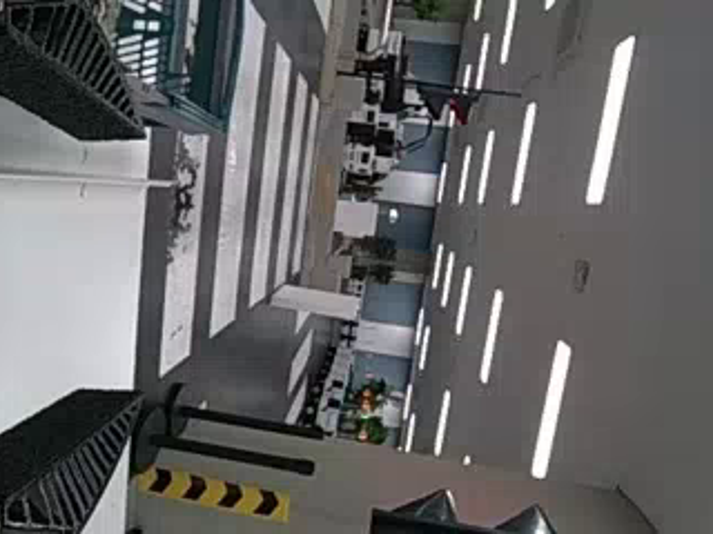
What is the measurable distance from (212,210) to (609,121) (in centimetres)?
311.5

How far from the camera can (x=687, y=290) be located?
2689 mm

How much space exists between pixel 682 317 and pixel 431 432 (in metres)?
7.753

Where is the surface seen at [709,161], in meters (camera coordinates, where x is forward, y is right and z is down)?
(2.672, 1.844, -0.557)

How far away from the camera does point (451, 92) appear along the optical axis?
6183 mm

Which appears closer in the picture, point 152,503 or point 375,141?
point 152,503

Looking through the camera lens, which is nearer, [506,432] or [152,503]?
[152,503]

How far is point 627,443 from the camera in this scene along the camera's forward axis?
303.0 cm

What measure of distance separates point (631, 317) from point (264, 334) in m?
3.235

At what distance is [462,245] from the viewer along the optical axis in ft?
32.078

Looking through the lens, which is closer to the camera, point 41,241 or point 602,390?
point 41,241

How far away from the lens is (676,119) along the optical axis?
302.2 cm

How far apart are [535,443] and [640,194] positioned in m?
2.391

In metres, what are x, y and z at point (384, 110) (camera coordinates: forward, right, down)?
(9.613, 0.531, -3.113)

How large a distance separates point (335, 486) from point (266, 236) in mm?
2410

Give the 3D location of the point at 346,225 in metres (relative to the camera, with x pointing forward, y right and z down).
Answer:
(8.948, -0.204, -0.762)

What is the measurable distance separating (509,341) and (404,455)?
3093mm

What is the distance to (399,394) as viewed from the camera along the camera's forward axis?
46.844ft

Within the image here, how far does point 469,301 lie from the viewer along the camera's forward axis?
8.406 metres

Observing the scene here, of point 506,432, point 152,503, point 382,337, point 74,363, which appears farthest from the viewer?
point 382,337

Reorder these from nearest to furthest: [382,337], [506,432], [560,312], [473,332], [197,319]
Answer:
[197,319] < [560,312] < [506,432] < [473,332] < [382,337]

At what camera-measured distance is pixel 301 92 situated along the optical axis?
505.6 cm

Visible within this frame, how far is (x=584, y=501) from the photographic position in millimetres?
2841
